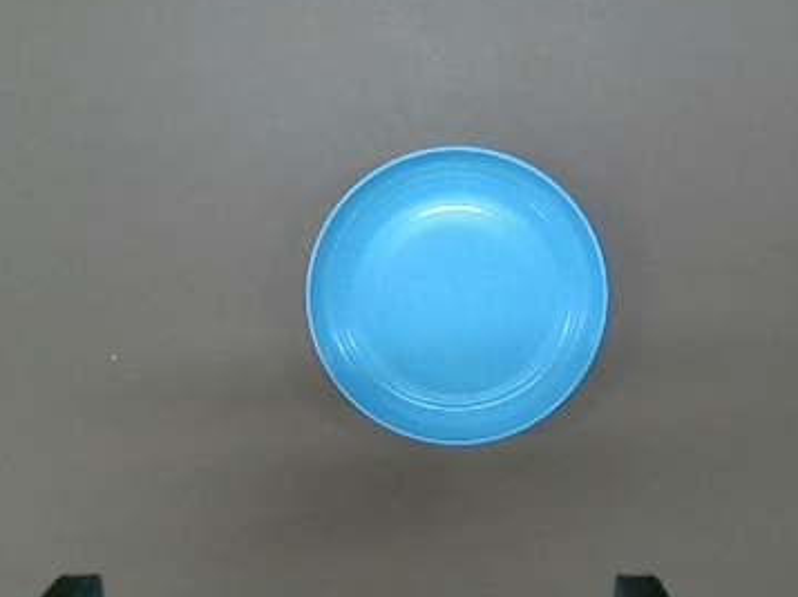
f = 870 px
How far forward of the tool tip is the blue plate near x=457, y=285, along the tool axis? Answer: Roughly 420 mm
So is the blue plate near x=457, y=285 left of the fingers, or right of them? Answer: Right
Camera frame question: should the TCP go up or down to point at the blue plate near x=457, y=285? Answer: Up
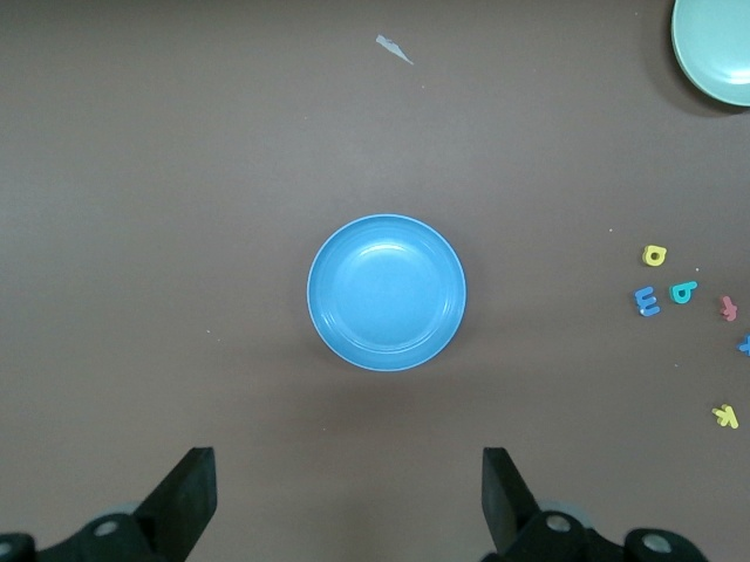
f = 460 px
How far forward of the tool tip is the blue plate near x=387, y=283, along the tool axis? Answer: Roughly 417 mm
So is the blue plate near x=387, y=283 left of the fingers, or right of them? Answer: Right
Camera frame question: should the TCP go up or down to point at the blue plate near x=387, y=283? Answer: Up
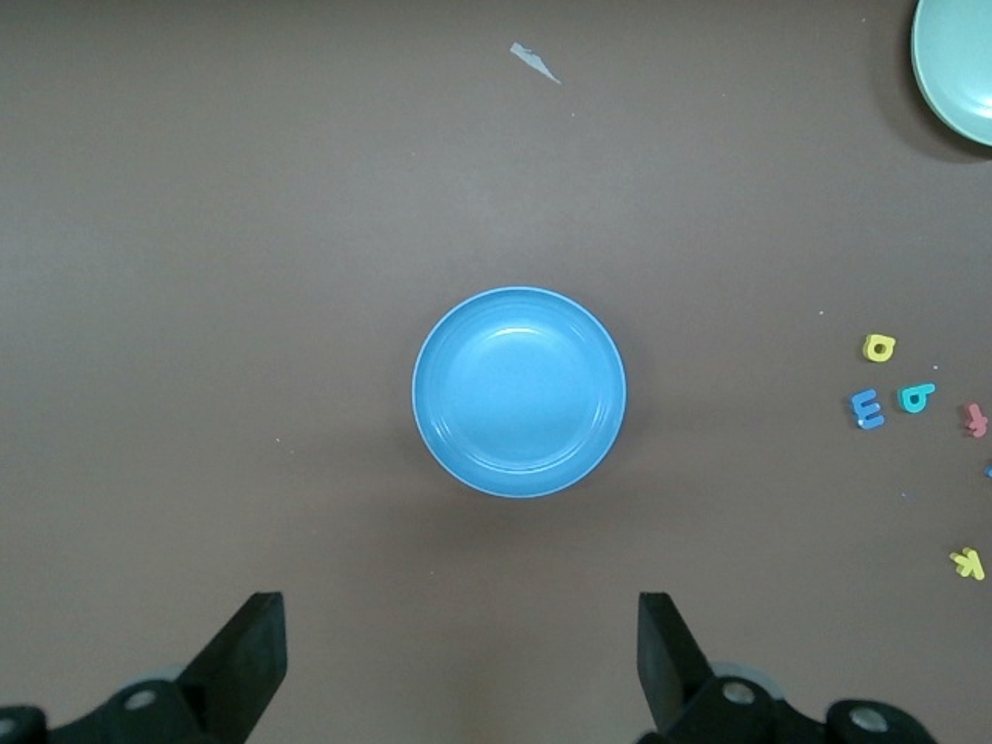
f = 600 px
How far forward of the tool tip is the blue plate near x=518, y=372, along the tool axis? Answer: Roughly 407 mm
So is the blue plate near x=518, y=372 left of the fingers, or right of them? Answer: Right
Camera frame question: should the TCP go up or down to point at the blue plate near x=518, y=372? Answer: Up
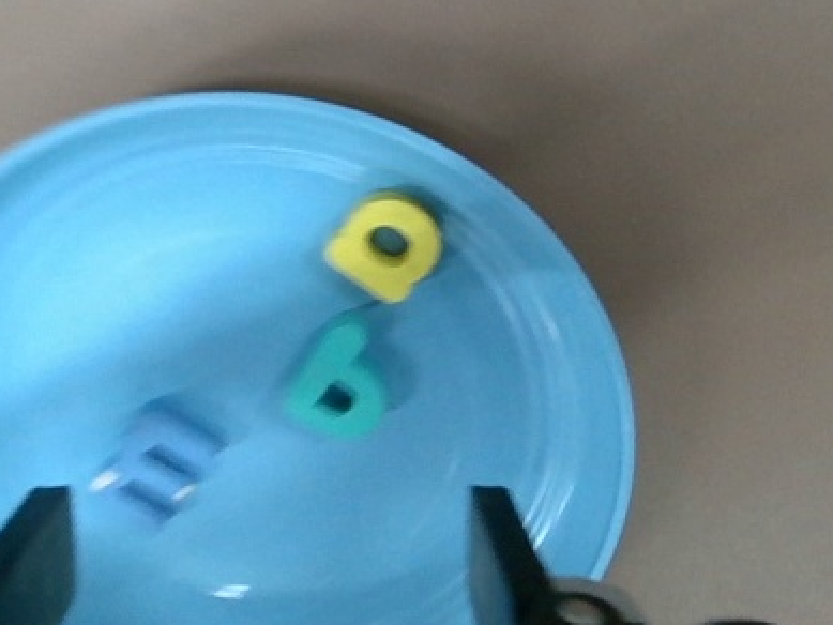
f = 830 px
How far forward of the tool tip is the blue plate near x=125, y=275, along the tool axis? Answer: Roughly 51 mm
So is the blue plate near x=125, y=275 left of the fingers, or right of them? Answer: Left
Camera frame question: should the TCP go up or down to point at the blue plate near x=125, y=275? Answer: Up
